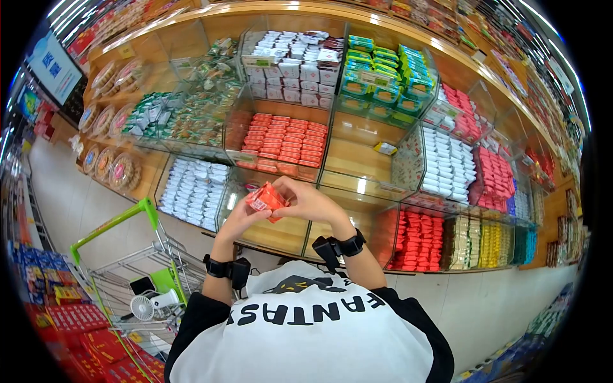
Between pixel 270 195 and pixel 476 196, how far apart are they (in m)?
0.702

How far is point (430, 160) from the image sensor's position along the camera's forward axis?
19.92 inches

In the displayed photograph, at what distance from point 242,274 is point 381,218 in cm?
59.0

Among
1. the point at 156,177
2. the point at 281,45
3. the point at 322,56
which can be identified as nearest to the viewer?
the point at 322,56

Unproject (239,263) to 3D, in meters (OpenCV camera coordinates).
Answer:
(-0.115, 0.162, 0.357)

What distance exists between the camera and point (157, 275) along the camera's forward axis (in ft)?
1.809

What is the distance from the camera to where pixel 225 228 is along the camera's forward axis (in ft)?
1.149

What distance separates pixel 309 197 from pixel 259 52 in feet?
1.572

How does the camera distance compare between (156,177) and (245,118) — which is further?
(156,177)

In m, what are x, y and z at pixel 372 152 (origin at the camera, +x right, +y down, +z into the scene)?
(0.310, -0.120, 0.760)

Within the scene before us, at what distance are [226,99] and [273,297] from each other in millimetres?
557

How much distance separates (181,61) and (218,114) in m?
0.271

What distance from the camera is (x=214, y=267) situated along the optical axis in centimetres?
34.2

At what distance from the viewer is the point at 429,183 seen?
48.5 centimetres

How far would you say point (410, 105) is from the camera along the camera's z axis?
0.513 m

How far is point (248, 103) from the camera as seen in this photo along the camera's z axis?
24.89 inches

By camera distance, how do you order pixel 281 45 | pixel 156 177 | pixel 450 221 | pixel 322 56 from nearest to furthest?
pixel 322 56 → pixel 281 45 → pixel 450 221 → pixel 156 177

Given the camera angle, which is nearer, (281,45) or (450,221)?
(281,45)

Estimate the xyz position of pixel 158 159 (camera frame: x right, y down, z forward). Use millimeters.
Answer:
(-764, -125, 881)

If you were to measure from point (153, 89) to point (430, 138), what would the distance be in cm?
121.8

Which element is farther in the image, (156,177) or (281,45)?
(156,177)

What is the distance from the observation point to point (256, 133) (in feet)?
2.243

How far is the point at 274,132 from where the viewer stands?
0.681 m
